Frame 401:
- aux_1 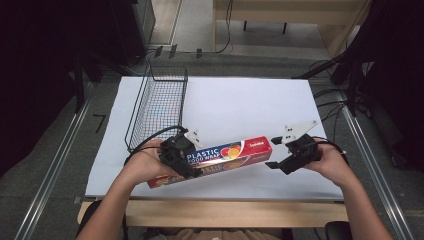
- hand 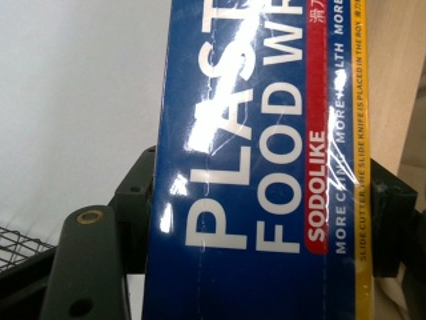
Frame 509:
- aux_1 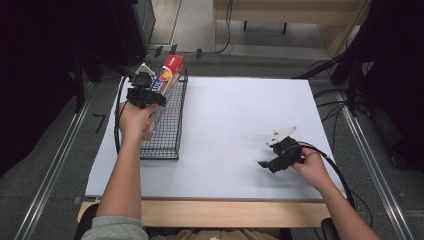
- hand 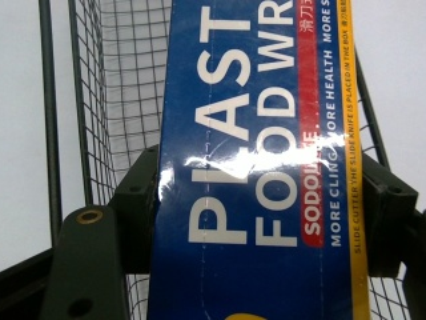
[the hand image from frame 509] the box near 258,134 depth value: 3.0 inches.
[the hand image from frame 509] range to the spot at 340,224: 2.8 inches.
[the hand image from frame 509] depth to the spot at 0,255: 8.5 inches.
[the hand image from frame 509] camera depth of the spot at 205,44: 3.3 inches.
